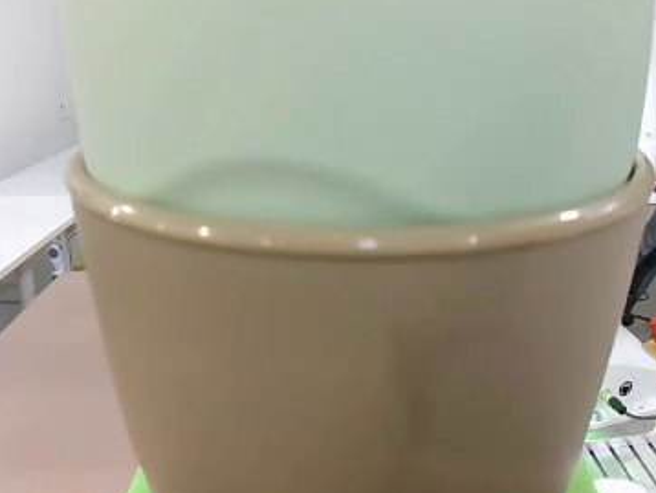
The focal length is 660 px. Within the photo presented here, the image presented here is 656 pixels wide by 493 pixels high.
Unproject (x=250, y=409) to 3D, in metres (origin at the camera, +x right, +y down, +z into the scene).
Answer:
(-0.009, 0.018, 0.073)

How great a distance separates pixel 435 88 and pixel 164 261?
0.033 metres

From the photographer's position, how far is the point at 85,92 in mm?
71

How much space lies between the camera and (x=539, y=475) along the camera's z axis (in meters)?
0.084

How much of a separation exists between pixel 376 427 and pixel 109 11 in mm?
53

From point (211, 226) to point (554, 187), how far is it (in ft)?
0.117

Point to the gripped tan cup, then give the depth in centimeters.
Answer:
(352, 409), 7.1 centimeters

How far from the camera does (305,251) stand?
0.209 feet

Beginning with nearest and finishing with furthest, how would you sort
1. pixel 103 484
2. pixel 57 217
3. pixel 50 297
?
pixel 103 484 < pixel 50 297 < pixel 57 217

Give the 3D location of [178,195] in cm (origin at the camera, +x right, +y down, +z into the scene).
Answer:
(-1.5, -0.5, 6.8)

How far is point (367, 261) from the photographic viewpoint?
0.064 m

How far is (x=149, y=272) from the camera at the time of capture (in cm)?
7.0

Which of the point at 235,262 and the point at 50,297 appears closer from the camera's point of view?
the point at 235,262

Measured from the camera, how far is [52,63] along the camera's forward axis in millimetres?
3139

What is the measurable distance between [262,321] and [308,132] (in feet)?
0.065

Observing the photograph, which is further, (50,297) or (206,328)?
(50,297)

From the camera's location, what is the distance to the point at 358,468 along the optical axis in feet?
0.244

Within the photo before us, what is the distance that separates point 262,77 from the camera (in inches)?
2.40
